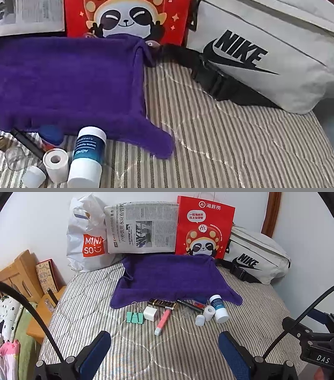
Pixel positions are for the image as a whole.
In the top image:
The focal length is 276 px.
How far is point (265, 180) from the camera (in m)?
0.327
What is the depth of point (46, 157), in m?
0.304
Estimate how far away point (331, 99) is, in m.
0.495
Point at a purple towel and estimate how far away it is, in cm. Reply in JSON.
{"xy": [52, 88], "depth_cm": 42.8}
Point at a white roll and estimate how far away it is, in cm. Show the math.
Position in the image: (56, 164)
Edges: (56, 148), (56, 183)
Apparent span = 183 - 148 = 35 px
True span ≈ 4.0 cm
Distance = focal length × true span / apparent span = 276 × 4.0 / 35 = 31.5 cm
